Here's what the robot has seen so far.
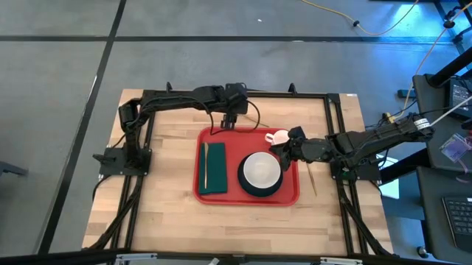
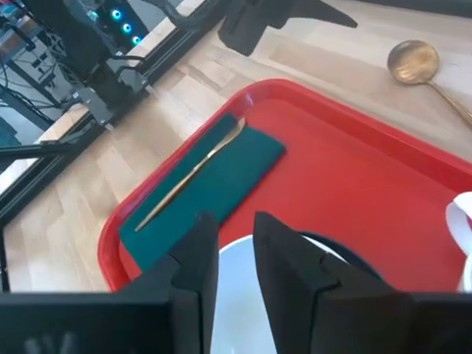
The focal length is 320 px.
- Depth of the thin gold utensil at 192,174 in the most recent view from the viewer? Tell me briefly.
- 44.1cm.
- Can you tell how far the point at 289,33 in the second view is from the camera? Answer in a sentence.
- The point at 289,33 in the second view sits about 52.8cm away.
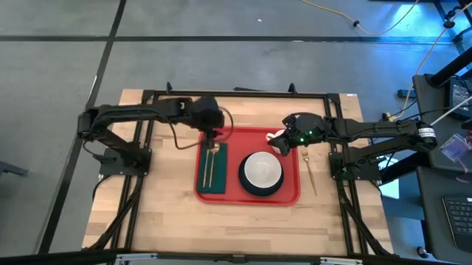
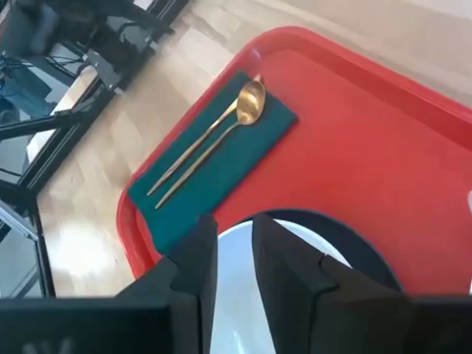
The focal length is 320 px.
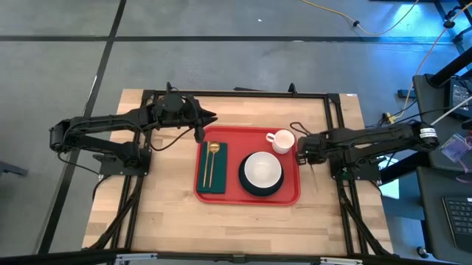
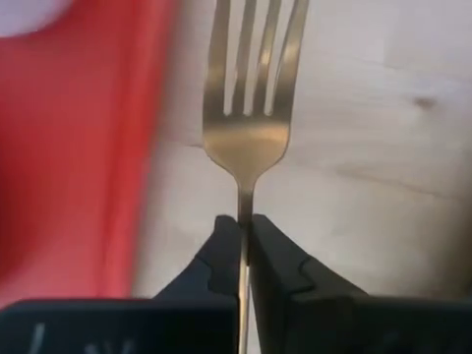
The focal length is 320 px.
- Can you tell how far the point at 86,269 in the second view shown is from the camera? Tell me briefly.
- 44.1cm, roughly.
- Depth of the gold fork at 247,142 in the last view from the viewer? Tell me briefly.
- Estimated at 10.5cm.
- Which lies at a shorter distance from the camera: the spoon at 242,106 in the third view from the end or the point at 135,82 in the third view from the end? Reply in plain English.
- The spoon at 242,106 in the third view from the end, I think.
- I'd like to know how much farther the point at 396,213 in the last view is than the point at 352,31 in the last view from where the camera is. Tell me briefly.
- Roughly 2.3cm farther from the camera.
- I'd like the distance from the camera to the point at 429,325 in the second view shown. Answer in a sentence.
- I'd say 3.8cm.
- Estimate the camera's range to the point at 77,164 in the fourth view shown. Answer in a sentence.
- The camera is 58.9cm from the point at 77,164 in the fourth view shown.
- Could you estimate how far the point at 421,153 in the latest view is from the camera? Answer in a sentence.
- It's about 14.2cm away.
